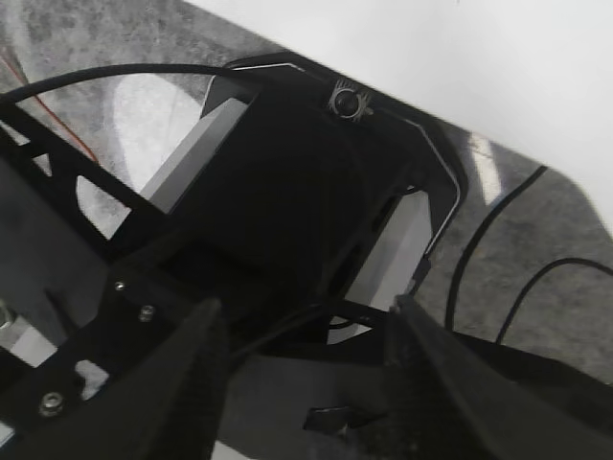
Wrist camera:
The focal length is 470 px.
Please compare point (401, 72) and point (79, 163) and say which is nearer to the camera.
Options: point (79, 163) | point (401, 72)
point (401, 72)
Let me know the depth of point (93, 57).
Options: 1.113 meters | 0.567 meters
1.113 meters
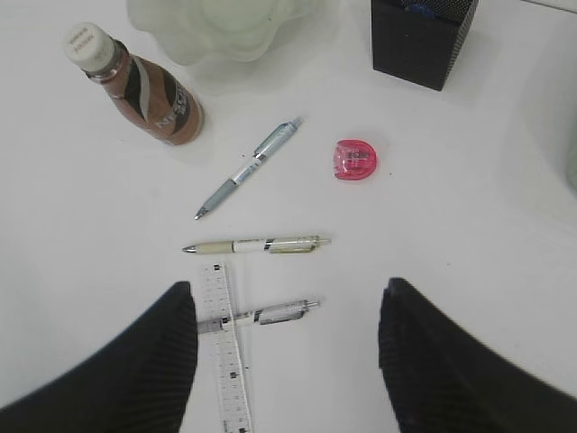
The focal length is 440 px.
Please compare point (4, 179) and point (434, 223) and say which is nearer to the camera.
Options: point (4, 179) | point (434, 223)
point (434, 223)
Let me know the depth of point (100, 216).
Options: 1.619 meters | 0.885 meters | 2.962 meters | 0.484 meters
0.484 meters
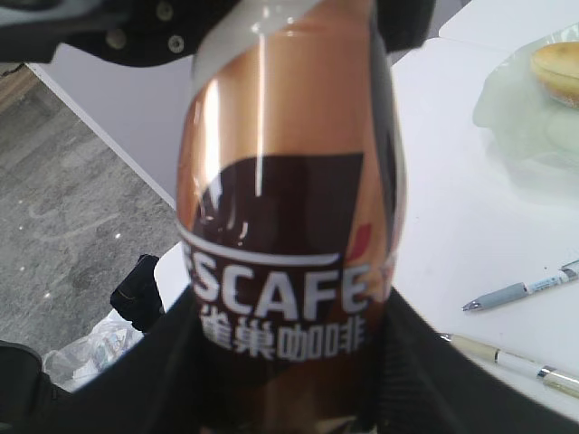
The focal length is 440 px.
Please compare point (90, 192) and point (328, 136) and say which is nearer to the camera.
Options: point (90, 192) | point (328, 136)
point (328, 136)
Let me know the depth of point (198, 193).
Options: 0.021 meters | 0.011 meters | 0.042 meters | 0.083 meters
0.083 meters
